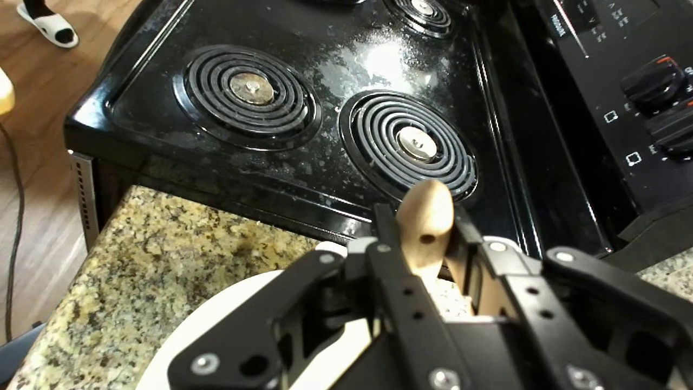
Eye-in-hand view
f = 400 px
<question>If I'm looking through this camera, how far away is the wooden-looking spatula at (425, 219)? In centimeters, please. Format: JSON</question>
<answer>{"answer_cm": 15.5}</answer>
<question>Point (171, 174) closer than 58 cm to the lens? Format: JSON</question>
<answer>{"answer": true}</answer>
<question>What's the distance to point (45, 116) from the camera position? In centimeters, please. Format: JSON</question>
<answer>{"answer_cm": 136.5}</answer>
